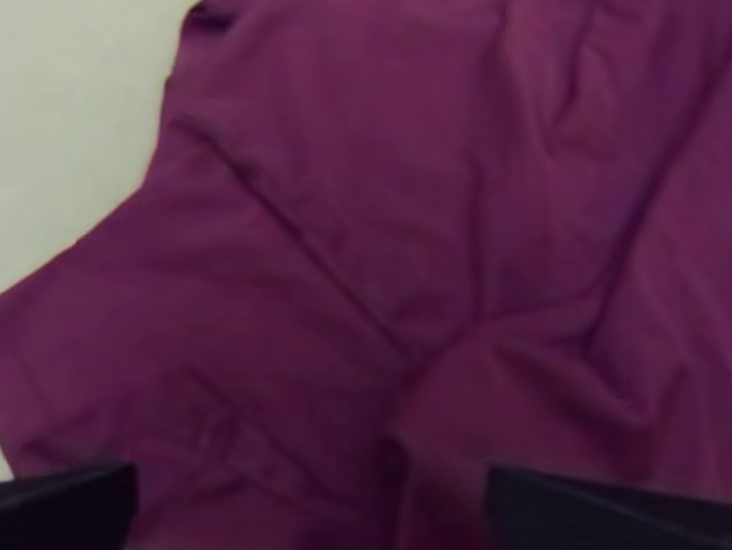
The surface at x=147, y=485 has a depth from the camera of 0.199 m.
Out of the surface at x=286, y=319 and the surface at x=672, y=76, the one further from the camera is the surface at x=672, y=76.
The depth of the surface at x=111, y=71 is 0.275 m.
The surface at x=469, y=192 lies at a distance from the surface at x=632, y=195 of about 0.077 m.
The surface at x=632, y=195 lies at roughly 0.251 m from the camera.
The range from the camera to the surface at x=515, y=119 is 0.258 m.
